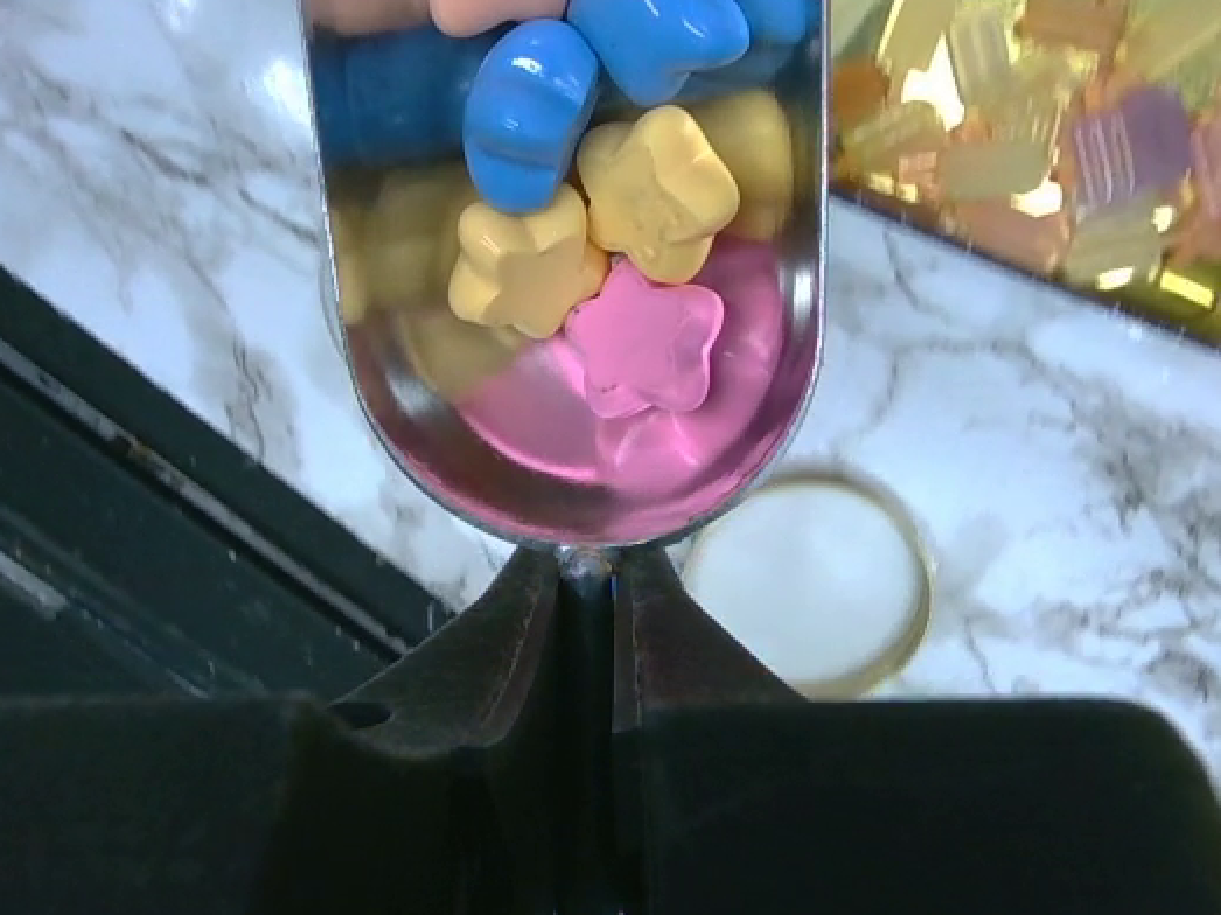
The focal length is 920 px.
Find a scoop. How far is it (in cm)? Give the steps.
Pixel: (479, 411)
Opposite edges: (325, 200), (825, 200)
Size in the image = 825 - 325 = 500 px
Actual size: about 6.2 cm
Depth = focal length * actual size / size in the image = 920 * 6.2 / 500 = 11.4 cm
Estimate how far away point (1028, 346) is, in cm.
28.4
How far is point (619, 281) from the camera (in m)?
0.12
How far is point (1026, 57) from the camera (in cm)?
24.8
